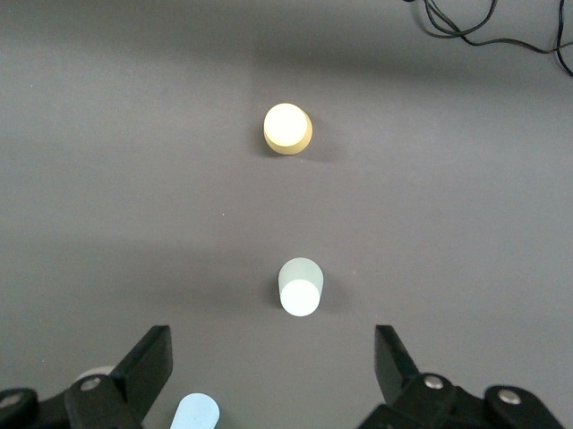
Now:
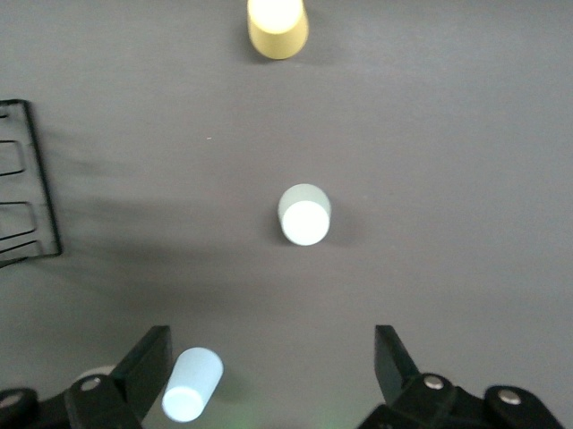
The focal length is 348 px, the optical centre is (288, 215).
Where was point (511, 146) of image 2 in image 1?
[481, 237]
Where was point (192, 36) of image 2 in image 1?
[216, 131]
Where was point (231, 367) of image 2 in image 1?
[227, 413]
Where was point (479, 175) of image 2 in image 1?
[453, 260]
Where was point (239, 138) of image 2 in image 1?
[249, 216]
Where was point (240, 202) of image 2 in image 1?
[245, 269]
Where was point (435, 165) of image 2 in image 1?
[415, 249]
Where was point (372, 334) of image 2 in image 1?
[354, 392]
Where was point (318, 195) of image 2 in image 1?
[313, 268]
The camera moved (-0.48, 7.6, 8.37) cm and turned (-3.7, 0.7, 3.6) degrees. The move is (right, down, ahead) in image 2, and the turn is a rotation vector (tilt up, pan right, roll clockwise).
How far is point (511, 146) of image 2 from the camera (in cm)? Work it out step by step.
Same point in image 1: (481, 237)
Lens distortion: small
With the camera's turn undone = (481, 237) rotated by (3.7, -0.7, -3.6) degrees = (476, 203)
Disparity in y = 203 - 146 = 57 px
Pixels from centre = 203 - 215 = -12 px
Depth = (focal length * move down - pixels from centre * move ahead) / disparity = (348 * 7.6 - (-12) * 8.37) / 57 = (2644.8 - (-100.44)) / 57 = 2745.24 / 57 = 48.2 cm
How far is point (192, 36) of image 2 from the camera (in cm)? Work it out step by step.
Same point in image 1: (216, 131)
Lens distortion: small
With the camera's turn undone = (216, 131) rotated by (3.7, -0.7, -3.6) degrees = (204, 112)
Disparity in y = 112 - 36 = 76 px
Pixels from centre = 112 - 215 = -103 px
Depth = (focal length * move down - pixels from centre * move ahead) / disparity = (348 * 7.6 - (-103) * 8.37) / 76 = (2644.8 - (-862.11)) / 76 = 3506.91 / 76 = 46.1 cm
